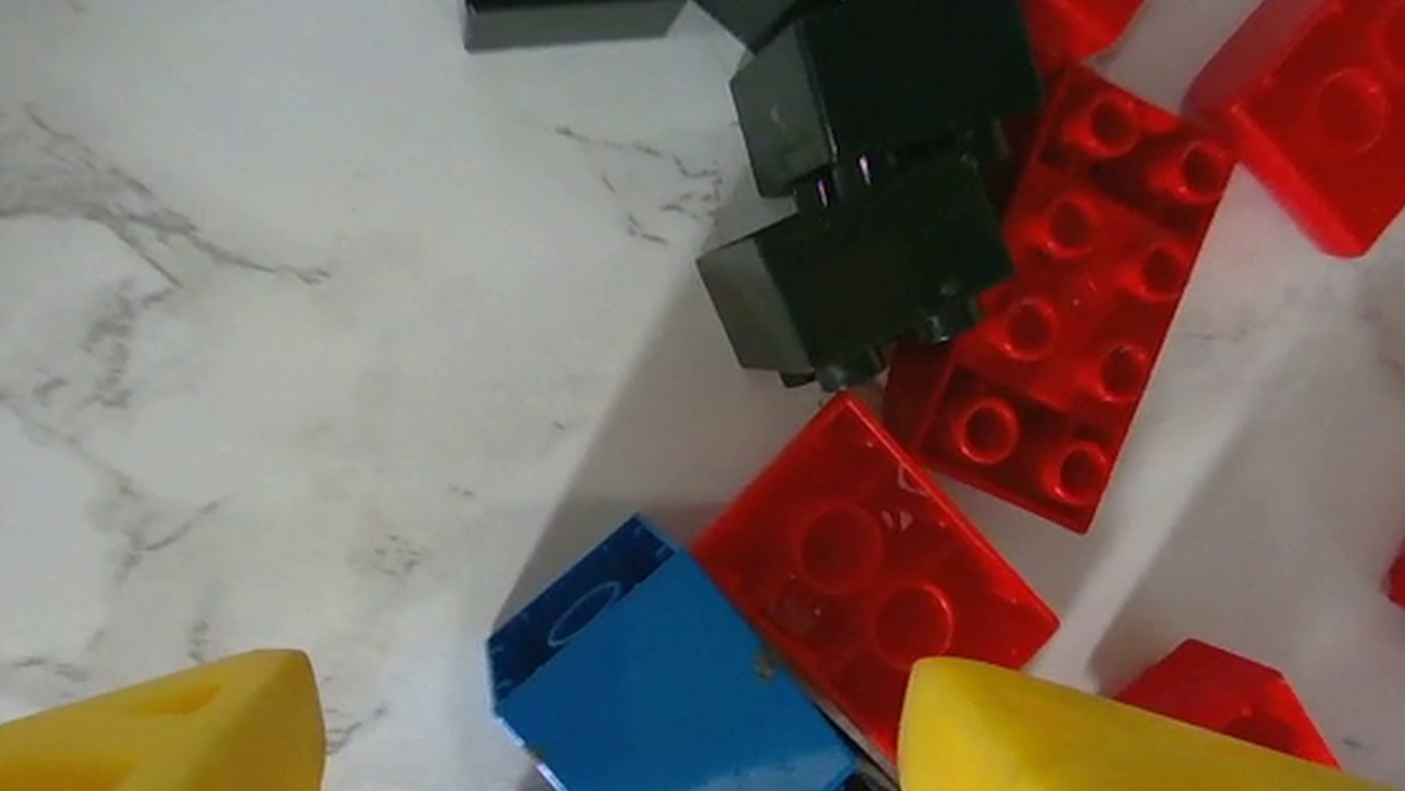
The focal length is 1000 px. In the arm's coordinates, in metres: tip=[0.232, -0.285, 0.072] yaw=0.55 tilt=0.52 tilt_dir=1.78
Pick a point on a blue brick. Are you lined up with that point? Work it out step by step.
Blue brick: at (670, 718)
Spot straight below the gripper: (567, 623)
Error right in the image ~ 0.013 m
Error up in the image ~ -0.011 m
Image right, in the arm's axes = (cos(yaw), sin(yaw)) = (cos(0.55), sin(0.55)) = (0.853, 0.523)
Image up, in the arm's axes = (-sin(yaw), cos(yaw)) = (-0.523, 0.853)
Move = error right * image right + error up * image up = 0.013 * (0.853, 0.523) + (-0.011) * (-0.523, 0.853) = (0.017, -0.003) m
New position = tip + move = (0.232, -0.285) + (0.017, -0.003) = (0.249, -0.288) m
Length of the move = sqrt(0.017**2 + (-0.003)**2) = 0.017 m
Lined up (within 0.02 m)? 0.017 < 0.02, so yes
